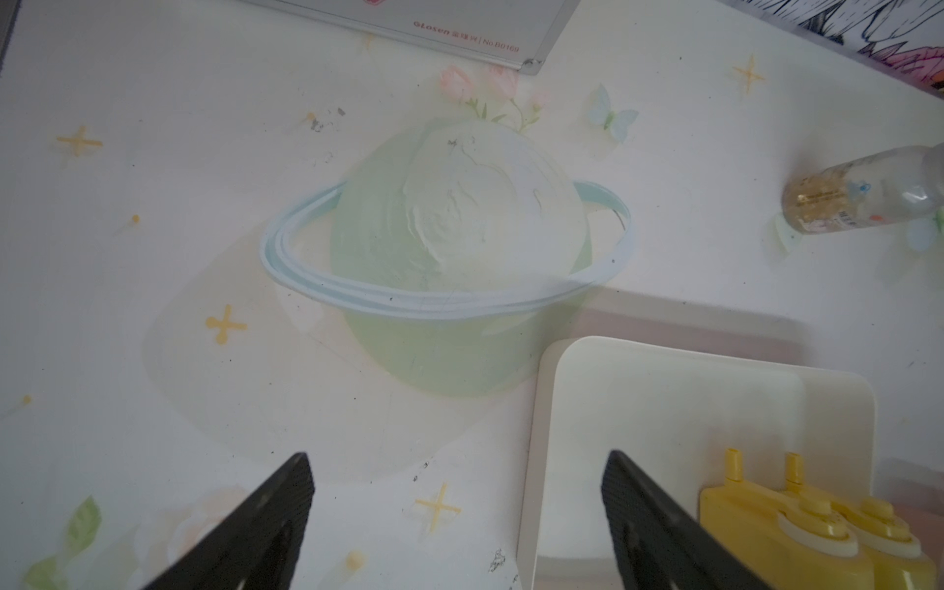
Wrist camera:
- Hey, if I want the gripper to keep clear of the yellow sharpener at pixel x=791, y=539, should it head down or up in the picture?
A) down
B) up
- B
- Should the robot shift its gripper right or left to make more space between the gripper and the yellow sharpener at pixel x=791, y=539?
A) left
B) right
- A
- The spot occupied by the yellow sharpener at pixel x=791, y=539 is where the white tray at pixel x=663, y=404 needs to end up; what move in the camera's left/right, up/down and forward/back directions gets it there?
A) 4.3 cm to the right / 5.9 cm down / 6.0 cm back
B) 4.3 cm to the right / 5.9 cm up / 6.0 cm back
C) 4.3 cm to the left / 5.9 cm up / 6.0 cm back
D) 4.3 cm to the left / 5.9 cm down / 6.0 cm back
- A
